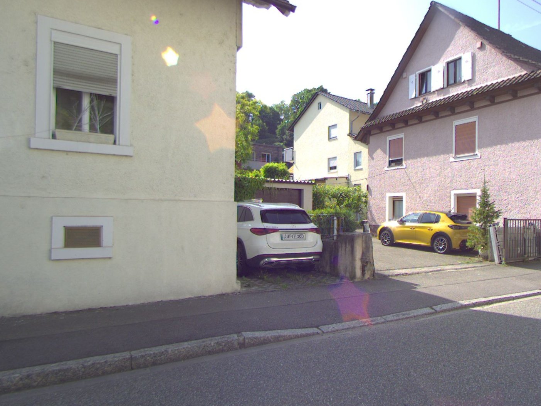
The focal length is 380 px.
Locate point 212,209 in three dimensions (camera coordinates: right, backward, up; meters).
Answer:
(-1.01, -6.80, -0.11)

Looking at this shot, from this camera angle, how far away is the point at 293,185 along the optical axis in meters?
15.5

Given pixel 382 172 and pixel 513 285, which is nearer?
pixel 513 285

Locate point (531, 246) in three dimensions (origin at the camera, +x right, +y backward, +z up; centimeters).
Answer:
(830, -1148, -134)

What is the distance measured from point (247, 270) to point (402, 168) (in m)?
10.8

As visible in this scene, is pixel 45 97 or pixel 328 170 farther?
pixel 328 170

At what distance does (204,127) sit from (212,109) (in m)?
0.34

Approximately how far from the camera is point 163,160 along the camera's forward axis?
6477 millimetres

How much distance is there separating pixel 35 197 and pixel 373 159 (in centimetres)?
1557

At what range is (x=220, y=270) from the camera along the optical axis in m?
6.84

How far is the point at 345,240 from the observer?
8.27 metres

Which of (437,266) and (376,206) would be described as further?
(376,206)

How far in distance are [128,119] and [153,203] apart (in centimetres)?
133

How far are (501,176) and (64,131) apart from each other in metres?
13.1

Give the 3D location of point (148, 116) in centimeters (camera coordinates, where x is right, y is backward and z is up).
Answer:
(-197, -636, 135)

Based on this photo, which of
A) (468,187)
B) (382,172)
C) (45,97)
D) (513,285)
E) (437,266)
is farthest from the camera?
(382,172)

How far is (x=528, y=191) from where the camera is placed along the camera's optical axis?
11981mm

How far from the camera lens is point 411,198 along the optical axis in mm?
16402

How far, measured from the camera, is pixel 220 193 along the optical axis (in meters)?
6.91

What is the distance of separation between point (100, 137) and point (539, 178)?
12.7 metres

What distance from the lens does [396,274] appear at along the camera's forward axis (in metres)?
8.51

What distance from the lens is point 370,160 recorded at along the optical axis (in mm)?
18802

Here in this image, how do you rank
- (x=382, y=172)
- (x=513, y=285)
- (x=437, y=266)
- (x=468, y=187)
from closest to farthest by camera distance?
1. (x=513, y=285)
2. (x=437, y=266)
3. (x=468, y=187)
4. (x=382, y=172)
